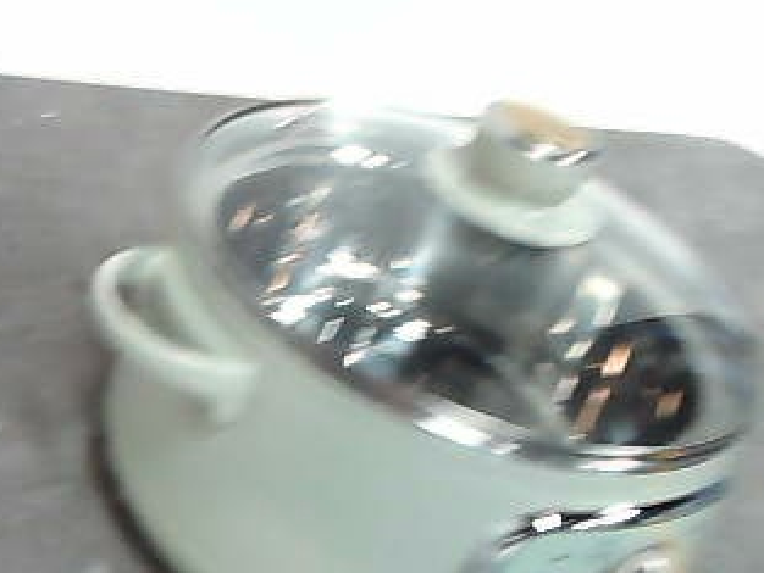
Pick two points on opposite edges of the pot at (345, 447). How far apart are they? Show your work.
Actual span ≈ 25.2 cm
Edge pixels: (103, 397), (753, 397)
Apparent span = 753 - 103 = 650 px
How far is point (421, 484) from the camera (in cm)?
34.6
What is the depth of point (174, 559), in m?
0.419
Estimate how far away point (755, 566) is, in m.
0.566
